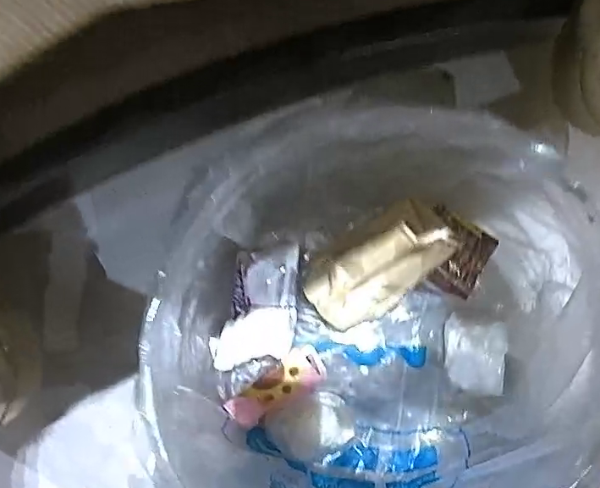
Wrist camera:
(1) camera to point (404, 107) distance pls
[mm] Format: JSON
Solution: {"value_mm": 213}
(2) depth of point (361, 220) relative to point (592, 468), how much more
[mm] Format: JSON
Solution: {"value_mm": 101}
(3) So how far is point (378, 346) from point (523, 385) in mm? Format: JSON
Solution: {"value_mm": 101}
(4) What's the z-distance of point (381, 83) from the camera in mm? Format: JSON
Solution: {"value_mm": 379}
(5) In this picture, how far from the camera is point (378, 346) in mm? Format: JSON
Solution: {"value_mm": 345}
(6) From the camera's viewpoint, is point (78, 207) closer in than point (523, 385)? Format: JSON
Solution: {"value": false}
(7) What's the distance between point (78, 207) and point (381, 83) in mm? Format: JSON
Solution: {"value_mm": 238}
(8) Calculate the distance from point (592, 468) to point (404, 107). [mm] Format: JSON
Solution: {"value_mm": 199}
